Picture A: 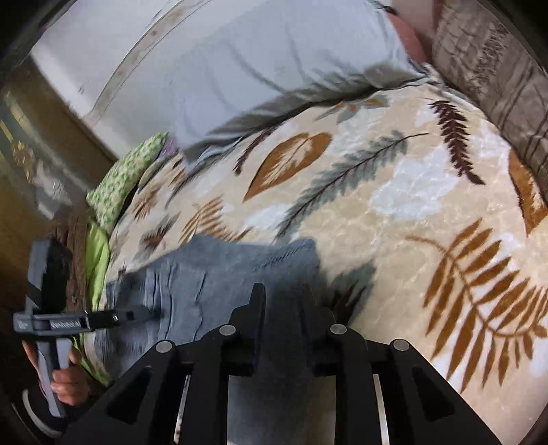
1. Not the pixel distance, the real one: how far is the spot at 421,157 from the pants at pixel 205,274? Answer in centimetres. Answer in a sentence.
In the real scene, the spot at 421,157 and the pants at pixel 205,274 are separated by 29.1 cm, point to point.
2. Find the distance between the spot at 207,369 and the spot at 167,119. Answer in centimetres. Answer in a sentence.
As the crow flies, the spot at 207,369 to the spot at 167,119 is 110.1 cm.
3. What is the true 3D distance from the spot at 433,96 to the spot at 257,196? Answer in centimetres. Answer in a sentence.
The 3D distance between the spot at 433,96 and the spot at 257,196 comes to 38.0 cm.
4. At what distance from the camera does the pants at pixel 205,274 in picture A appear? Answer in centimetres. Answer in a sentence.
By my estimate, the pants at pixel 205,274 in picture A is 21.7 cm from the camera.
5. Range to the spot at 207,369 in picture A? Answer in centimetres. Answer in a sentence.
The depth of the spot at 207,369 in picture A is 5.7 cm.
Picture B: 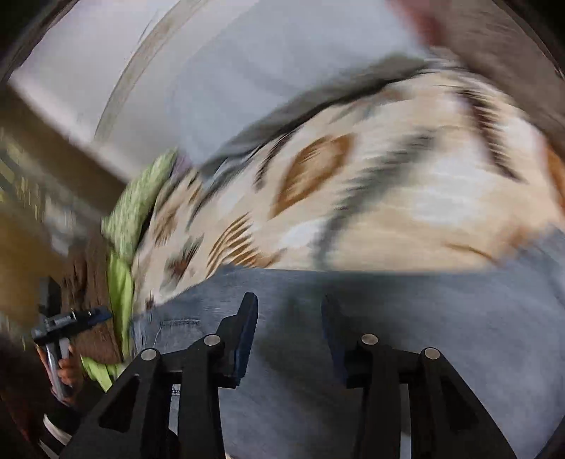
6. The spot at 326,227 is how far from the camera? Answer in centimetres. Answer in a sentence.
The spot at 326,227 has a depth from the camera of 26.1 cm.
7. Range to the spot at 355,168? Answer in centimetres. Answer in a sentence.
The spot at 355,168 is at a depth of 27.5 cm.
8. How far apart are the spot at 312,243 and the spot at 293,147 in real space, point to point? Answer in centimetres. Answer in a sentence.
As the crow flies, the spot at 312,243 to the spot at 293,147 is 22.1 cm.
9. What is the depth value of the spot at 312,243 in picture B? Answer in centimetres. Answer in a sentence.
From where the picture was taken, the spot at 312,243 in picture B is about 26.1 cm away.
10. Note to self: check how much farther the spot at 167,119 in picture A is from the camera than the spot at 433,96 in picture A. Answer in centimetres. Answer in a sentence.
The additional distance from the camera to the spot at 167,119 in picture A, beyond the spot at 433,96 in picture A, is 57.6 cm.
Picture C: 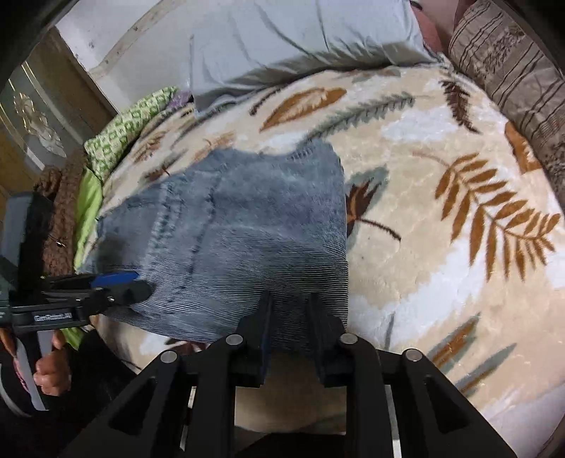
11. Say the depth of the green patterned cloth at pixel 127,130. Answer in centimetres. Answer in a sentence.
The picture puts the green patterned cloth at pixel 127,130 at a depth of 53.7 cm.
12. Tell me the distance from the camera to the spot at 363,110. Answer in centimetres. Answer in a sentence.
The spot at 363,110 appears at a camera distance of 26.2 cm.
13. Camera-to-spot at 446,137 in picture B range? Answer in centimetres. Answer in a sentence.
The spot at 446,137 in picture B has a depth from the camera of 20.3 cm.
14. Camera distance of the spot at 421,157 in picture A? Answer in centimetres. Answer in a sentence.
The distance from the camera to the spot at 421,157 in picture A is 20.3 cm.
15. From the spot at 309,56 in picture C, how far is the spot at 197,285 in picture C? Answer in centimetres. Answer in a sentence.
The Euclidean distance from the spot at 309,56 in picture C to the spot at 197,285 in picture C measures 48.3 cm.
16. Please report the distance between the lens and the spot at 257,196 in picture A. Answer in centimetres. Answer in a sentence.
The depth of the spot at 257,196 in picture A is 31.4 cm.
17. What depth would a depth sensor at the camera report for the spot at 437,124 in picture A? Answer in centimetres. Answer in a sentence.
In camera coordinates, the spot at 437,124 in picture A has a depth of 21.4 cm.
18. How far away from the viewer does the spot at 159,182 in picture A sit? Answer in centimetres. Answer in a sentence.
The camera is separated from the spot at 159,182 in picture A by 58.9 cm.
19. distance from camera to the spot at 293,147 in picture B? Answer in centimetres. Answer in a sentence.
The z-distance from the camera to the spot at 293,147 in picture B is 38.6 cm.
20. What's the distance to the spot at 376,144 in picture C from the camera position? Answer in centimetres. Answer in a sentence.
The spot at 376,144 in picture C is at a depth of 21.5 cm.
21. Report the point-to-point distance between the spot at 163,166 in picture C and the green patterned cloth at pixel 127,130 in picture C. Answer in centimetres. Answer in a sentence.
The distance from the spot at 163,166 in picture C to the green patterned cloth at pixel 127,130 in picture C is 40.1 cm.
